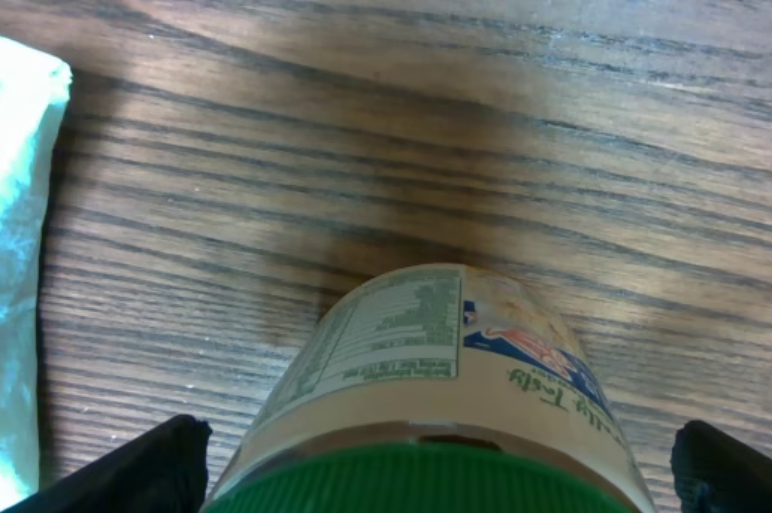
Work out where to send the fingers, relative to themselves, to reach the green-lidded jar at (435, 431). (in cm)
0.2 cm to the left, 2.9 cm up and 2.7 cm back
